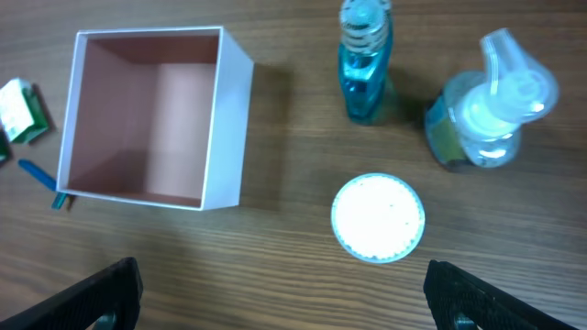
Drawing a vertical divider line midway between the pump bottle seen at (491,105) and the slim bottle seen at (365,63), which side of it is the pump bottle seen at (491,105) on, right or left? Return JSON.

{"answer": "right"}

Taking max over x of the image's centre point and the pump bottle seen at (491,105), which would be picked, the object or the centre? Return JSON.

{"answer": "the object"}

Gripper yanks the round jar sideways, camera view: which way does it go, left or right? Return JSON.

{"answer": "left"}

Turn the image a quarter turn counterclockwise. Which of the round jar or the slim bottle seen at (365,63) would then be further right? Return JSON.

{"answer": "the round jar"}

